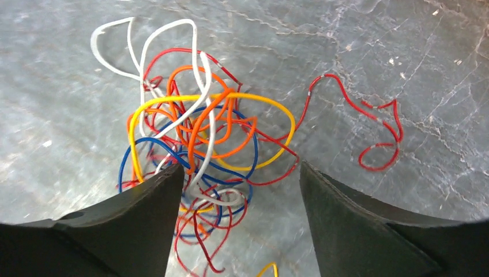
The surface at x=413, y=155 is 0.00 m above the floor.
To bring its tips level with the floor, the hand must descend 0.02 m.
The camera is 0.16 m above the floor.
